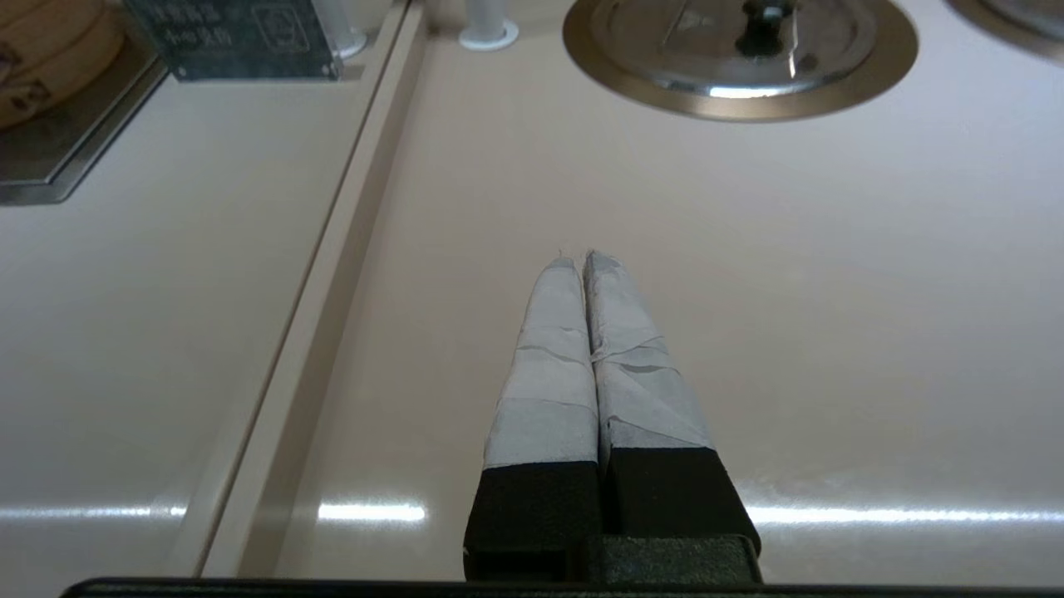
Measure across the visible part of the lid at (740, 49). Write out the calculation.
Actual span ~ 22.3 cm
Edge pixels: (601, 49), (873, 49)
Span in the image = 873 - 601 = 272 px
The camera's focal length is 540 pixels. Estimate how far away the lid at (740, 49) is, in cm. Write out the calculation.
Depth = focal length * actual span / span in the image = 540 * 22.3 / 272 = 44.3 cm
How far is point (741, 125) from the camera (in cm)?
39.7
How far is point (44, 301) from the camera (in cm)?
33.5
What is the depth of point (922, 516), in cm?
22.1
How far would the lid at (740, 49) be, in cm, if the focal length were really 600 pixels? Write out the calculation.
Depth = focal length * actual span / span in the image = 600 * 22.3 / 272 = 49.2 cm
